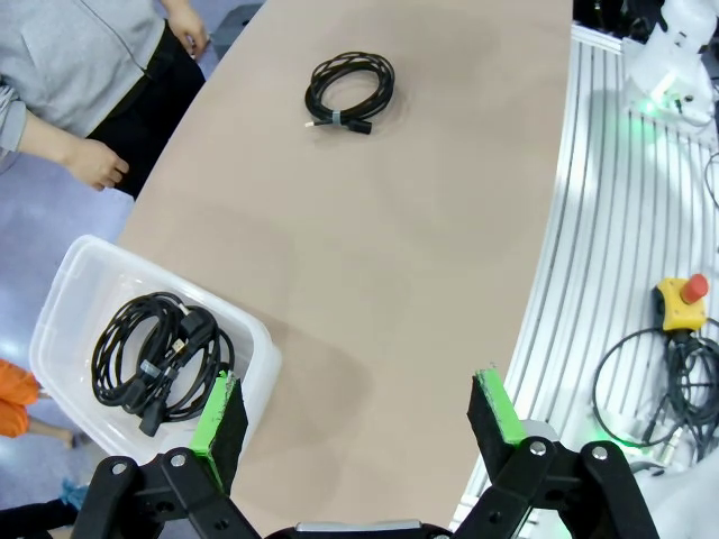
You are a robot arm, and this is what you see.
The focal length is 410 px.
* **nearest to cam (point [9, 267]|point [321, 177]):** Point [321, 177]
* **far object point [249, 191] vs point [444, 297]:** Point [249, 191]
* **distance from camera to point [91, 119]:** 26 in
* **spatial distance point [9, 267] to point [298, 519]:** 99 in
